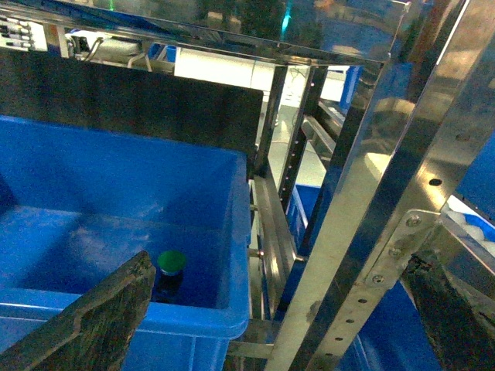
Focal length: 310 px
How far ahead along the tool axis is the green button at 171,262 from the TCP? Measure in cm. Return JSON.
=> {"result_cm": 22.9}
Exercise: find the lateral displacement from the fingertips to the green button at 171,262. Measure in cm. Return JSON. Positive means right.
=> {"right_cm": -12.0}
